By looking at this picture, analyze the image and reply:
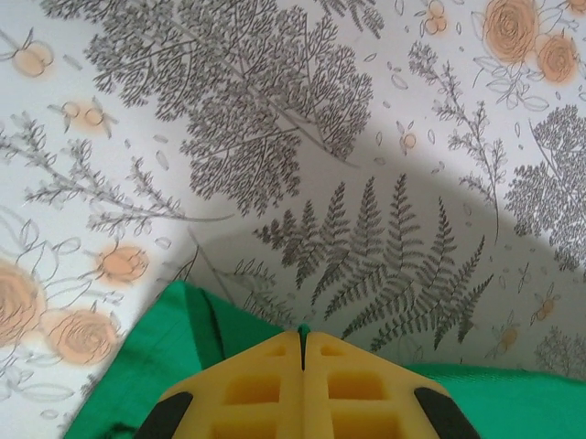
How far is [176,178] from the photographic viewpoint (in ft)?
0.55

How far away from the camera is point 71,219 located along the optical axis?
15.8cm

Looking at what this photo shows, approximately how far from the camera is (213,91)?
0.17 m

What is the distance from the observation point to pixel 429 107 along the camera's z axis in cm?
20.0

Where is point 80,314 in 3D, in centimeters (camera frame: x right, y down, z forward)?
(-10.1, 4.4, 16.5)

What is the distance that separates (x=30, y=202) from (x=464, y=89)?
0.23 m

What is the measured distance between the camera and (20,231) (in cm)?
15.3

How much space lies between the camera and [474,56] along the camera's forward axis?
203mm

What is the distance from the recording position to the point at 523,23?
0.688 ft

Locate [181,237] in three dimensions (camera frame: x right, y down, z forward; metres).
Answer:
(-0.055, 0.008, 0.172)

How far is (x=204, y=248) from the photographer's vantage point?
0.18 metres

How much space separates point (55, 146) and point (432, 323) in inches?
8.84

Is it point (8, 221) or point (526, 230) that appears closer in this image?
point (8, 221)

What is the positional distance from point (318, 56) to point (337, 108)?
0.03 metres

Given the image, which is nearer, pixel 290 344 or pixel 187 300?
pixel 290 344

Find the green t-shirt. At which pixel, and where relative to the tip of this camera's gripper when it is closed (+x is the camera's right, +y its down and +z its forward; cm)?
(182, 338), offset (-5.7, 2.3, 7.9)

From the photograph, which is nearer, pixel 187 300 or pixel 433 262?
pixel 187 300

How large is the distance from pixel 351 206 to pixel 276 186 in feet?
0.14
